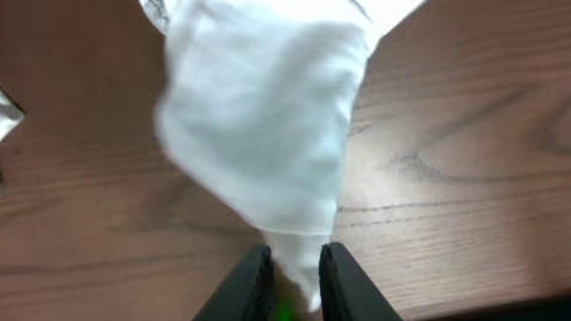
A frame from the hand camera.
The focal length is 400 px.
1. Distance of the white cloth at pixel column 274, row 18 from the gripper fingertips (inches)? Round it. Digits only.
6
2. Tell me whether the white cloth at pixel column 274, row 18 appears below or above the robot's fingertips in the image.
above
